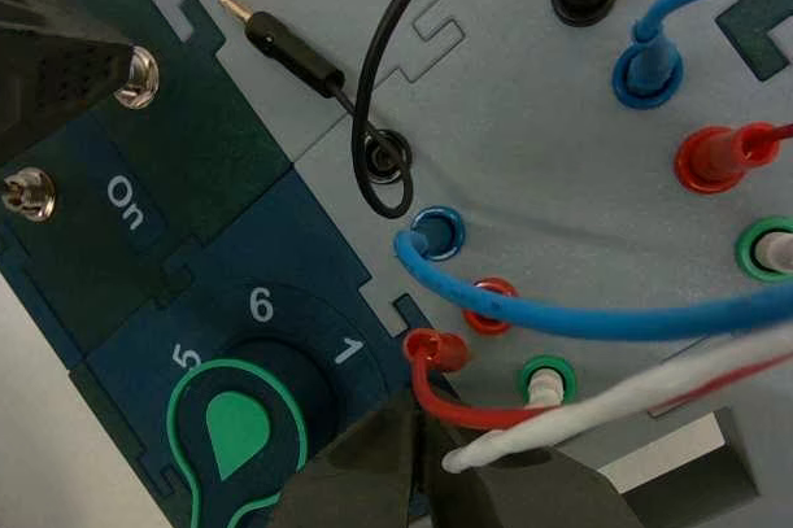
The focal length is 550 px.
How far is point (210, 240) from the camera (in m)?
0.166
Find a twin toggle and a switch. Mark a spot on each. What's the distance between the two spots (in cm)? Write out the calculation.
Twin toggle: pixel (34, 192), depth ≈ 17.7 cm
Switch: pixel (139, 77), depth ≈ 16.0 cm
Offset across the image ≈ 5.2 cm
Depth offset = 17.7 - 16.0 = 1.7 cm
Straight-line distance = √(offset across the image² + depth offset²) = √(5.2² + 1.7²) = 5.5 cm
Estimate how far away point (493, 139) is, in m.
0.136
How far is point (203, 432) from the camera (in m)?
0.156
